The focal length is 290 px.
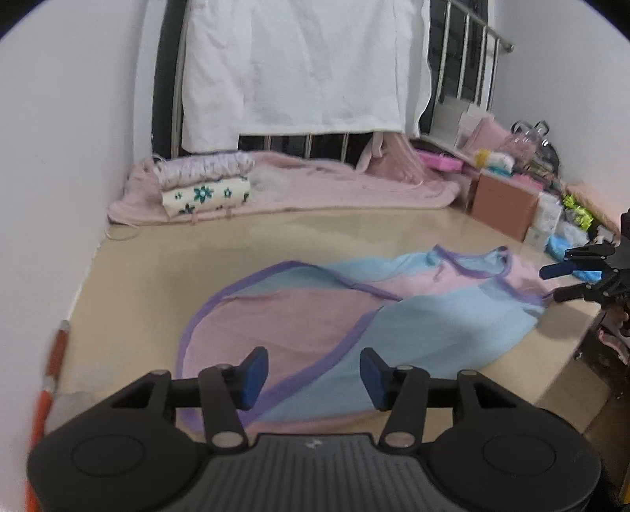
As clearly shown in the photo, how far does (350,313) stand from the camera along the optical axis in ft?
0.94

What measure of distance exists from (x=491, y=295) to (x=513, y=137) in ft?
2.21

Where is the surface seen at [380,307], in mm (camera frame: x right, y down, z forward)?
(68, 25, 294)

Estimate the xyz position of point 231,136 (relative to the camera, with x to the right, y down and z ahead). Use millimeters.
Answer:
(-208, -374, 654)

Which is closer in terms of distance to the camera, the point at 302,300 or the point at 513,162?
the point at 302,300

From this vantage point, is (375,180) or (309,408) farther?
(375,180)

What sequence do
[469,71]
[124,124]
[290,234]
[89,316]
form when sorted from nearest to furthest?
1. [89,316]
2. [290,234]
3. [124,124]
4. [469,71]

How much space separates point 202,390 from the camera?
7.9 cm

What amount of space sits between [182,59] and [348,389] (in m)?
0.80

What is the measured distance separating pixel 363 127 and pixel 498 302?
26.24 inches

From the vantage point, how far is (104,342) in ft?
0.67

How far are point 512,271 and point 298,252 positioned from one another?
0.36 meters

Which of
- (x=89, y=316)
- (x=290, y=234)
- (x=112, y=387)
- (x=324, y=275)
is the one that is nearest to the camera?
(x=112, y=387)

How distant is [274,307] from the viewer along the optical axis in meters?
0.28

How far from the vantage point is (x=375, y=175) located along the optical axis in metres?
0.92

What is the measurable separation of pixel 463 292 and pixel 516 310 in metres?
0.08

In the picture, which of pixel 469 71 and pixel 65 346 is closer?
pixel 65 346

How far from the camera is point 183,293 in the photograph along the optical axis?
284mm

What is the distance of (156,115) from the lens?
2.152 feet

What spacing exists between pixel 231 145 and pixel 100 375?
652mm

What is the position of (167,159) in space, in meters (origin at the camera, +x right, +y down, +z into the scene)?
(-0.419, -0.354, 0.708)

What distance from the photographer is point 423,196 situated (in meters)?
0.78

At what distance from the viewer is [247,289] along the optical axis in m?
0.30
